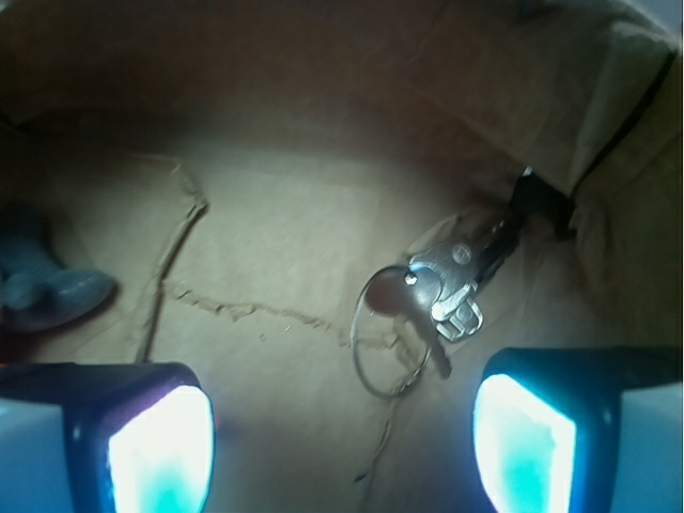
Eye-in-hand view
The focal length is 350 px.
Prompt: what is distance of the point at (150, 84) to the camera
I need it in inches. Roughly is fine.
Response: ~6 inches

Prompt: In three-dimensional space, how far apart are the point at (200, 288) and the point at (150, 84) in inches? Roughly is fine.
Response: ~3 inches

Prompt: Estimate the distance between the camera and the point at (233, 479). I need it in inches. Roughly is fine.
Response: ~5 inches

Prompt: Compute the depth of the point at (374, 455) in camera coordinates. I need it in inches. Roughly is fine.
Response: ~5 inches

